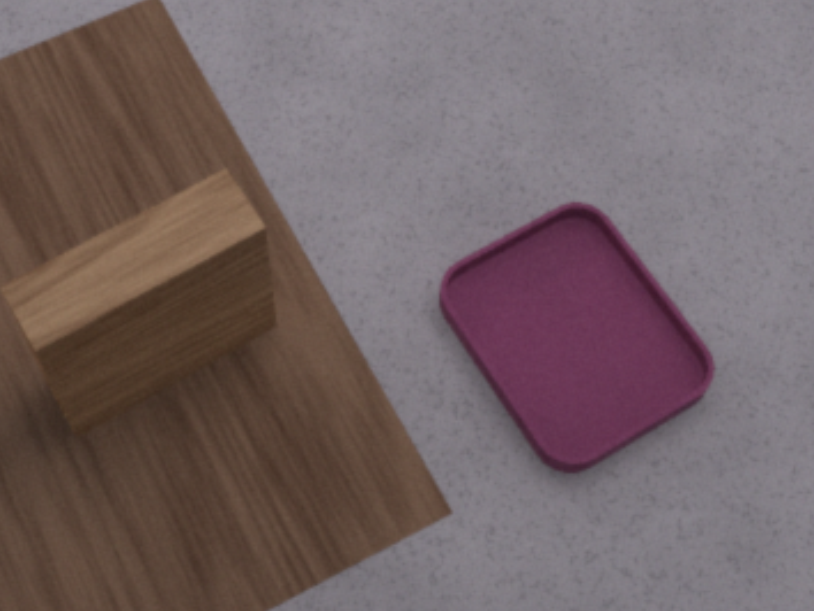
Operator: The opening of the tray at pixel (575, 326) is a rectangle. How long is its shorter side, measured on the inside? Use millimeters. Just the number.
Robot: 76
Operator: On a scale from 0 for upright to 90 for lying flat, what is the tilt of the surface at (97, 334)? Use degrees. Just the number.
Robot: 0
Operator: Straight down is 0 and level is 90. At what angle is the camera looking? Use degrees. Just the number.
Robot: 24
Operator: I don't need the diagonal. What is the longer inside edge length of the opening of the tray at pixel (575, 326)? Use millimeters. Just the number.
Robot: 93
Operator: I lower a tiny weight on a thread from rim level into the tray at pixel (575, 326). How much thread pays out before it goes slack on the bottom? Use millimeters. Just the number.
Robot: 9
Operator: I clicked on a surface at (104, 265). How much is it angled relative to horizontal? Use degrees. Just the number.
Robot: 0
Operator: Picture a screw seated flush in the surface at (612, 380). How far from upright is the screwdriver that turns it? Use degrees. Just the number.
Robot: 0
